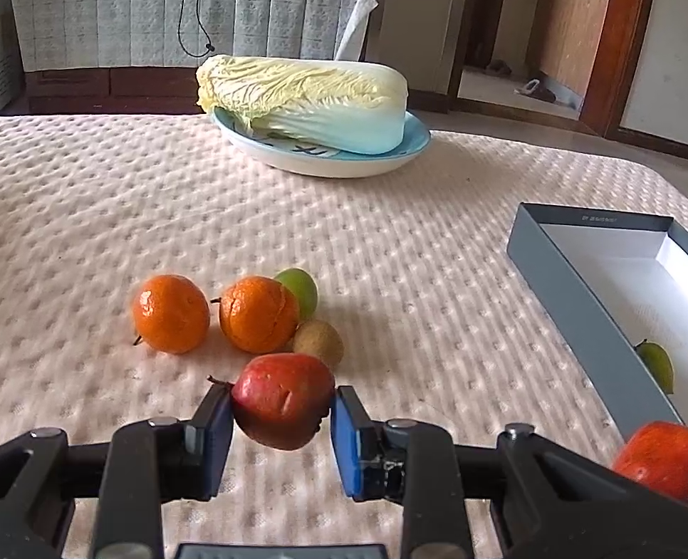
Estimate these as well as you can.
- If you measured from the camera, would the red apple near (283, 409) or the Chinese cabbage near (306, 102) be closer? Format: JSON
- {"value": "red apple"}
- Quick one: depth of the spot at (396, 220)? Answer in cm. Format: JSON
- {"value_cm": 40.8}
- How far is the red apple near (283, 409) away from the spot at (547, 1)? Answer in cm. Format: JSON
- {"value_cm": 371.6}
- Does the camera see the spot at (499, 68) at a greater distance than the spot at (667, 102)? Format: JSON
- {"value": true}
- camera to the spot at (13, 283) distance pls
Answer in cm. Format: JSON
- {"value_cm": 27.4}
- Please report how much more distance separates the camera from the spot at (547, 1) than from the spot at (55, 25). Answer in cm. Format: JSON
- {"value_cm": 158.6}
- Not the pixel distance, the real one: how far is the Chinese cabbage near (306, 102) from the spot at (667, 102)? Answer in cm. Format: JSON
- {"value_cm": 283.2}
